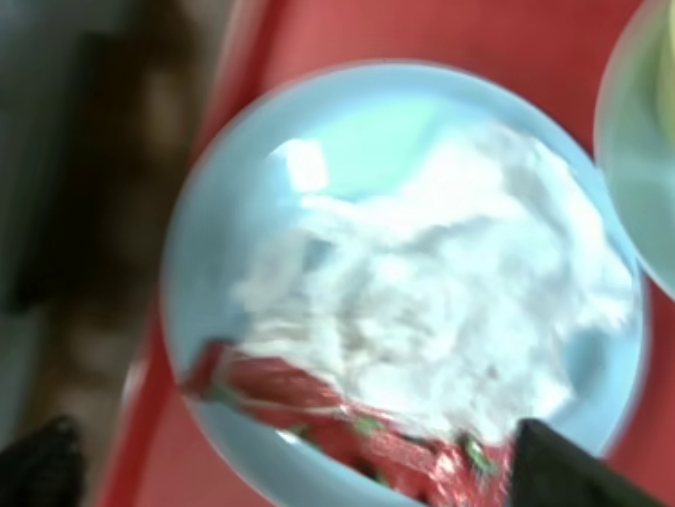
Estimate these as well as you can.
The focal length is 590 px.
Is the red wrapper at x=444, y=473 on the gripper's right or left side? right
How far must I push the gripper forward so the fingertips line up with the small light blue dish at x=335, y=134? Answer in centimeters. roughly 17.2 cm
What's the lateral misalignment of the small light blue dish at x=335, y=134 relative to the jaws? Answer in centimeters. 1.5 cm to the right
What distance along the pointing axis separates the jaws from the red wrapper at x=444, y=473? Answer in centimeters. roughly 9.8 cm
